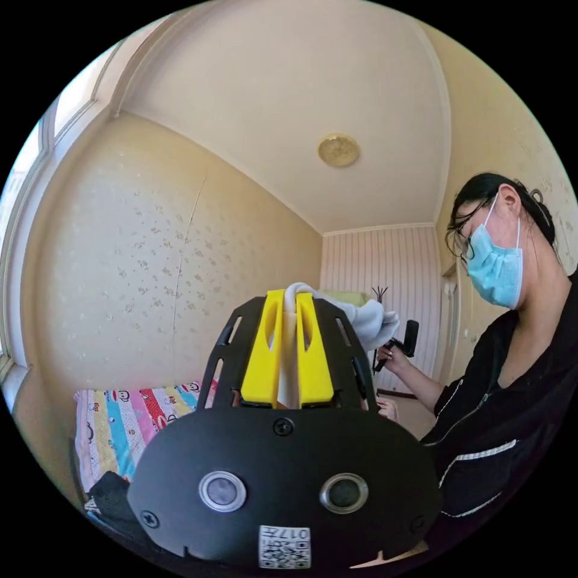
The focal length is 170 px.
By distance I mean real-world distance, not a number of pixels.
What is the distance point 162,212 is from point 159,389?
1464 millimetres

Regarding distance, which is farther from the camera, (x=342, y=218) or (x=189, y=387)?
(x=342, y=218)

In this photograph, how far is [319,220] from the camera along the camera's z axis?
269.5 cm

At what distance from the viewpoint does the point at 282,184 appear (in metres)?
1.906

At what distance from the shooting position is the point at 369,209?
224.5cm

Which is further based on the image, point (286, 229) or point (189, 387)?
point (286, 229)

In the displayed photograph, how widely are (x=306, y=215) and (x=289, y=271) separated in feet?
3.314

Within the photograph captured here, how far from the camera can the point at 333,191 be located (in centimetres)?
197.9

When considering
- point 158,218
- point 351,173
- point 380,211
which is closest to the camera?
point 158,218

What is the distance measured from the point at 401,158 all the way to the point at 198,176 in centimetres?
211.6

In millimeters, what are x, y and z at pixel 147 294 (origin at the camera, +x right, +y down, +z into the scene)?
(-1114, -6, 1028)

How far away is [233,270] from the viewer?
1681mm

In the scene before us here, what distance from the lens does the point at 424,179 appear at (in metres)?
1.394

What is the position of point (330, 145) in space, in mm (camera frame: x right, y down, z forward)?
(388, -1477, 1265)

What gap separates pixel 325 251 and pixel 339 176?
1589 mm

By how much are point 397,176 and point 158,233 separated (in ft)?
8.338

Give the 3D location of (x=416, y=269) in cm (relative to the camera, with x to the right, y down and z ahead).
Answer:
(200.0, -40.6, 226.0)

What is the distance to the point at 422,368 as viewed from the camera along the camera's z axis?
1980 millimetres

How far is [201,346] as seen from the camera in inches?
55.35

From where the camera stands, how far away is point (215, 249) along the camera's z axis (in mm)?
1508

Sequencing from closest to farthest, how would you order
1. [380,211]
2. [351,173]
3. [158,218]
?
[158,218] → [351,173] → [380,211]

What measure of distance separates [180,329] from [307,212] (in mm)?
2363

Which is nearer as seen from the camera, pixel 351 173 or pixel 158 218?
pixel 158 218
